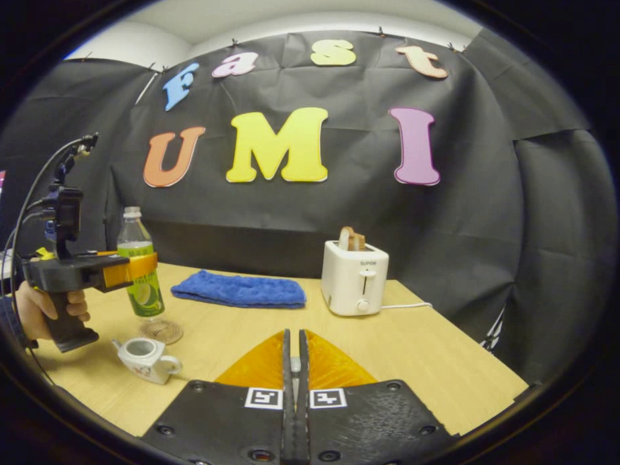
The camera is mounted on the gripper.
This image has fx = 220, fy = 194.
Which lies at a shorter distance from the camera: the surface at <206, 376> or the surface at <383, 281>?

the surface at <206, 376>

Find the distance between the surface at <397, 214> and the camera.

approximately 624mm

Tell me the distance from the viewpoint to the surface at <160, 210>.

approximately 731mm

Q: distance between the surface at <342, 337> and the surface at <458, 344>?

approximately 240mm

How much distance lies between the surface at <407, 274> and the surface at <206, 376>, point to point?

approximately 648mm

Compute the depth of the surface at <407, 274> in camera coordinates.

approximately 653mm

